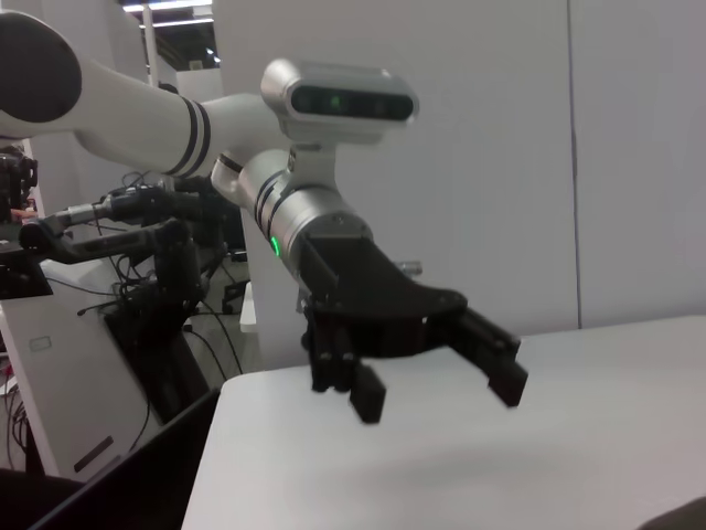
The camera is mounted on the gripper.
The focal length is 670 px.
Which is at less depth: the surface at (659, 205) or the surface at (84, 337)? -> I'd say the surface at (659, 205).
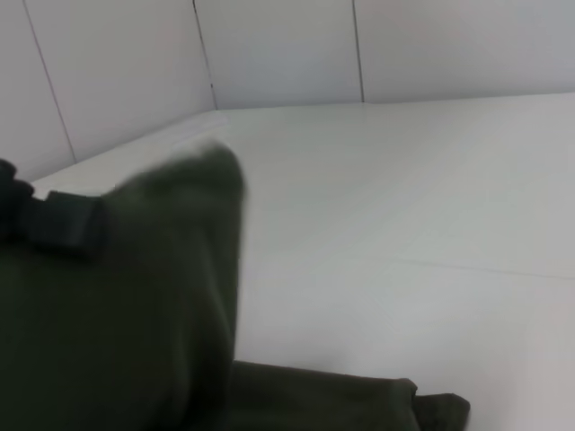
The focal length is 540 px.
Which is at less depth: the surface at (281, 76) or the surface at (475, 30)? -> I'd say the surface at (475, 30).
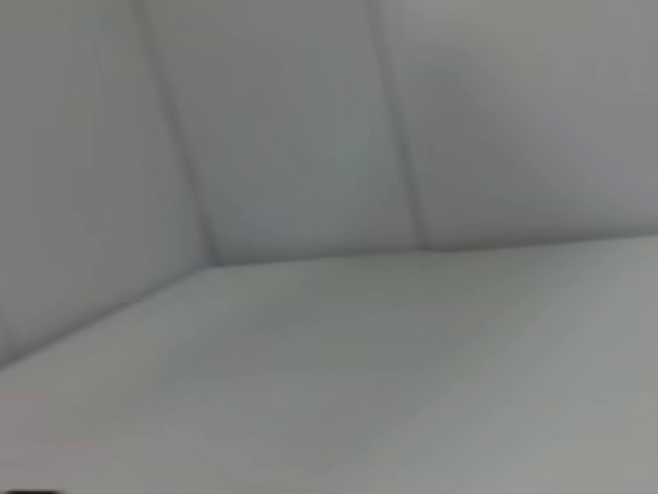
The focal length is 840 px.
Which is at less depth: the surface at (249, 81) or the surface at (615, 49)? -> I'd say the surface at (615, 49).
